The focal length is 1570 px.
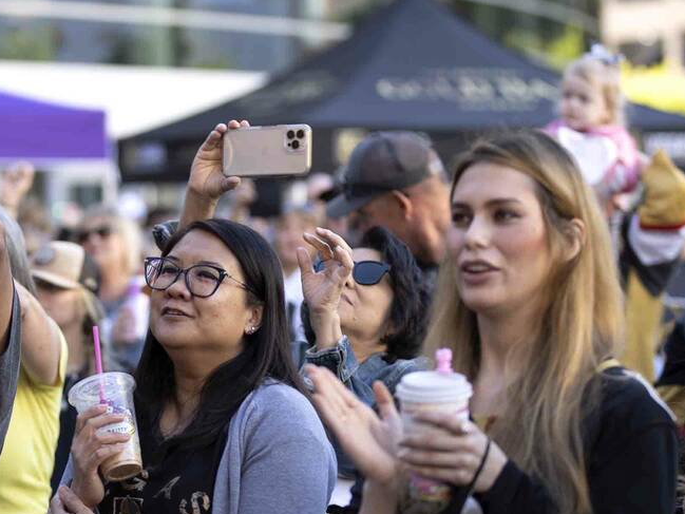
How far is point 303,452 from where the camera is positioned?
11.1 feet

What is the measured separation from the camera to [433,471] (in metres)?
2.58

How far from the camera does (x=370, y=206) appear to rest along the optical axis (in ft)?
17.8

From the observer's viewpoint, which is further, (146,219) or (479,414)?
(146,219)

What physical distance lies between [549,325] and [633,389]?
0.21 metres

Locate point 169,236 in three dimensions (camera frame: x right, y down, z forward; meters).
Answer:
(-0.42, -0.05, 3.83)

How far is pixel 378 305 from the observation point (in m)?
4.55

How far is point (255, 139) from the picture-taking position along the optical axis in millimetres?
4047

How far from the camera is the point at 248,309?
3.62m

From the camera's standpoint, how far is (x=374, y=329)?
14.9 feet

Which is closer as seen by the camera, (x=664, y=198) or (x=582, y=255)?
(x=582, y=255)

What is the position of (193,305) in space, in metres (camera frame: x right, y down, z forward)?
(-0.34, 0.11, 3.55)

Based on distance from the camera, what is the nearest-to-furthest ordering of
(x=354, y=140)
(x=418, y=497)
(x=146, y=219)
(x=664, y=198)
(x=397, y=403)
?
(x=418, y=497), (x=397, y=403), (x=664, y=198), (x=354, y=140), (x=146, y=219)

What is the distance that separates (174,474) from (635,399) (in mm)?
1111

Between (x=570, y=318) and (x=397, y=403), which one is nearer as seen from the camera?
(x=570, y=318)

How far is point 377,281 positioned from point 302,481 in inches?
48.4

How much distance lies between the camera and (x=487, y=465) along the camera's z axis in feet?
8.60

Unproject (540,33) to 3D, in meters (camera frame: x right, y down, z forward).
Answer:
(5.83, -6.59, 47.09)

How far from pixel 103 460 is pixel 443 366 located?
95 cm

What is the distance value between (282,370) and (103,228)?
213 inches

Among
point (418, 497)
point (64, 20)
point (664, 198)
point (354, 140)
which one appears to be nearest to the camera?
point (418, 497)

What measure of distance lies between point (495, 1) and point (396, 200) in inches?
1596

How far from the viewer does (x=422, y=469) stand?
258 centimetres
